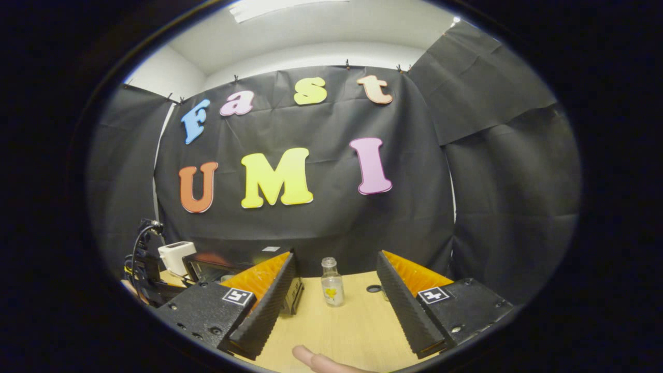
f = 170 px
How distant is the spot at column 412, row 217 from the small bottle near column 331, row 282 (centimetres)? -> 53.2 centimetres
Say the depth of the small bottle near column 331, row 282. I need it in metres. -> 0.400 metres
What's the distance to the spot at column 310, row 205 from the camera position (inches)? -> 29.1 inches
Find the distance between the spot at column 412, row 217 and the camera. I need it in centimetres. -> 73.7 centimetres
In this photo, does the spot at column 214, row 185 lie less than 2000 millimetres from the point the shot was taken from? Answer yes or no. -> Yes
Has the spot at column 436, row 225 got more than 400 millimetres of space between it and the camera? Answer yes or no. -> Yes
